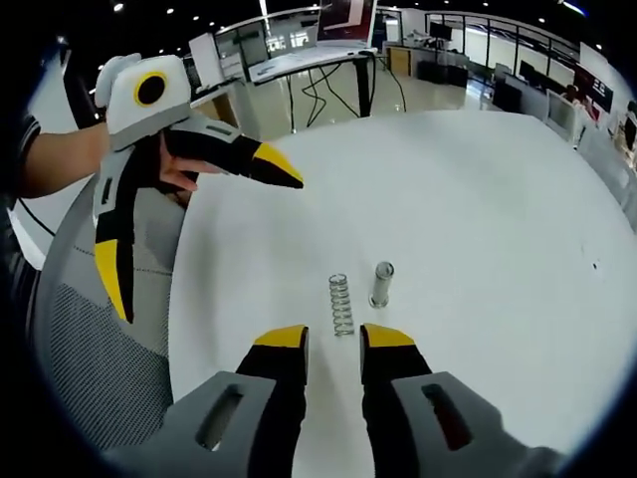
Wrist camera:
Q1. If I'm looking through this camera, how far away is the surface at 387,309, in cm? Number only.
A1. 16.3

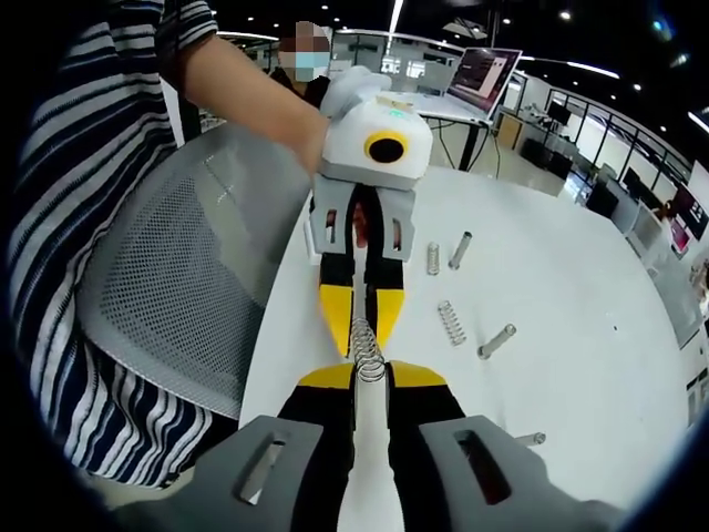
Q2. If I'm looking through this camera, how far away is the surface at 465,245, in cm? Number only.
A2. 27.2

